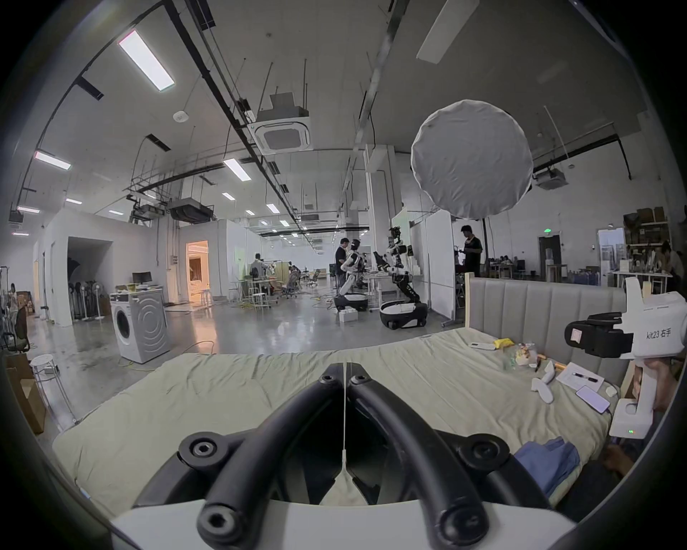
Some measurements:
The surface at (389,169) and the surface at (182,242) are 796 cm apart.
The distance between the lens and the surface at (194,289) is 619 cm.
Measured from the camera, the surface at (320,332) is 312 cm away.
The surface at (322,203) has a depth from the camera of 811 cm.
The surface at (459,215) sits 130 cm from the camera.
